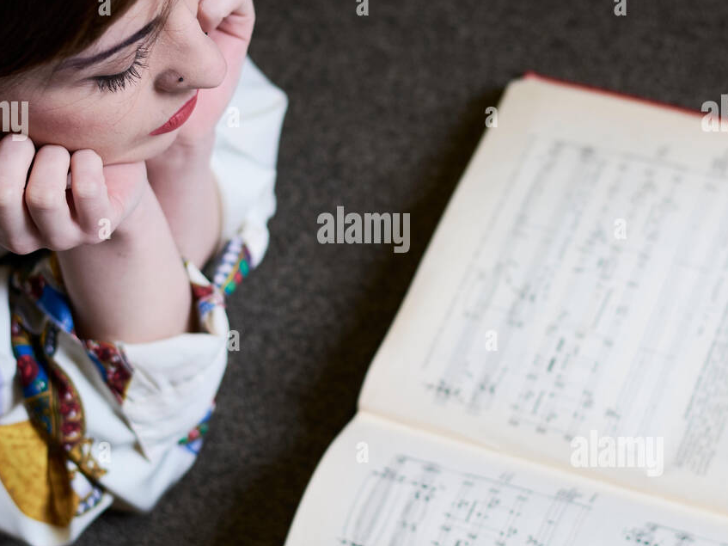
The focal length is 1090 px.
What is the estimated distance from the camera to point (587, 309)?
76 centimetres

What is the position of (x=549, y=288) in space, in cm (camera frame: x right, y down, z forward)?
(13, 1, 77)

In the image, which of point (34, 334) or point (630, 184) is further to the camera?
point (630, 184)

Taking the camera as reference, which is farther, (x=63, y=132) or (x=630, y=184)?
(x=630, y=184)

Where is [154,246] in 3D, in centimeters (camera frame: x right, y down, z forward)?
(-12, -2, 64)

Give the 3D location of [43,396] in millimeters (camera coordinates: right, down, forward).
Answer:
(-201, 78, 681)

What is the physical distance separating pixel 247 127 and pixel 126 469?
0.27m

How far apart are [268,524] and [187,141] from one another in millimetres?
260

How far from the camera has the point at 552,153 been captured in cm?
84

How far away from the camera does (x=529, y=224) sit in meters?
0.81

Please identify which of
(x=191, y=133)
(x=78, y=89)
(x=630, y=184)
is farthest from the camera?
(x=630, y=184)

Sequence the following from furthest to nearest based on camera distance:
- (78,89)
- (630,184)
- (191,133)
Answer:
(630,184)
(191,133)
(78,89)

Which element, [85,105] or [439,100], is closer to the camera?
[85,105]

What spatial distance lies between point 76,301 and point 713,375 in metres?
0.42

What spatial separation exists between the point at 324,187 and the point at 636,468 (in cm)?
35

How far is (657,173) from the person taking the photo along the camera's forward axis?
2.69 feet

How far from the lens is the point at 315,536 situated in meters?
0.67

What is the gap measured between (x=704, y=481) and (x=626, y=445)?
52 millimetres

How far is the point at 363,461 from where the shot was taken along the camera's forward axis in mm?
696

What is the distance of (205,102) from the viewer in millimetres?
671

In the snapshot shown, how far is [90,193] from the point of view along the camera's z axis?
53 centimetres

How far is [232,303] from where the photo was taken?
83 cm

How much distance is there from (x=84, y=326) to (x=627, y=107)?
1.48 ft
